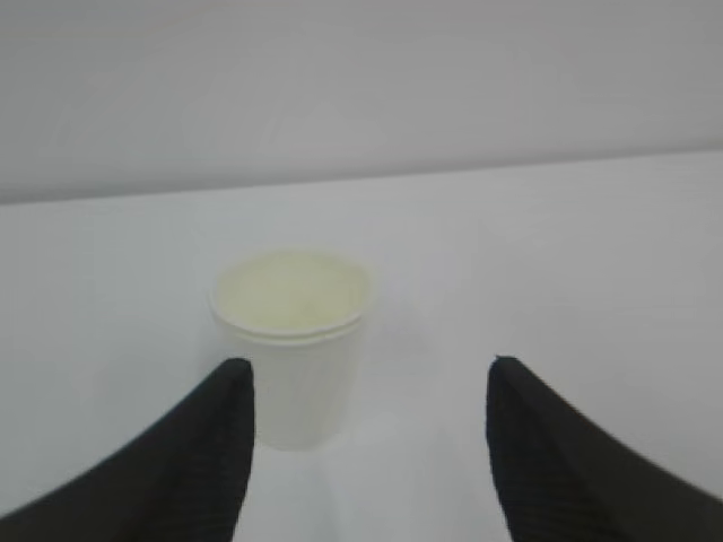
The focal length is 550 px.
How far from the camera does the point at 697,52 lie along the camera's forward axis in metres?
0.594

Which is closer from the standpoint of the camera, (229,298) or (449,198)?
(229,298)

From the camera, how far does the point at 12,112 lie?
47.0 cm

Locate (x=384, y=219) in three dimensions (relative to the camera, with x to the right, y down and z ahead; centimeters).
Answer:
(1.9, -2.8, 47.2)

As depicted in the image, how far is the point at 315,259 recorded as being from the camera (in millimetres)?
289

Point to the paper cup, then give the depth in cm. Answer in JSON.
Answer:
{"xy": [292, 344], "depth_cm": 23.3}

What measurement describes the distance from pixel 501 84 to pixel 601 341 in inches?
12.19

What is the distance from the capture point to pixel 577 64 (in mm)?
570

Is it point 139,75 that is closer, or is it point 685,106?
point 139,75

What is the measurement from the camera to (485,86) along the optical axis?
0.559 metres

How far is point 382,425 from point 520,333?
11.7cm

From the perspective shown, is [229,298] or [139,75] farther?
[139,75]

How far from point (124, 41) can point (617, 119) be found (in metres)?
0.506

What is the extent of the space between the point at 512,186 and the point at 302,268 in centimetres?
31.2

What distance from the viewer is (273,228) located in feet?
1.483

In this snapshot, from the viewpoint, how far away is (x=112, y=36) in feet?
1.485

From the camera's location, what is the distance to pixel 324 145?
55.5 centimetres

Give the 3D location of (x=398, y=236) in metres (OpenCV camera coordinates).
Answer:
(0.030, -0.013, 0.450)
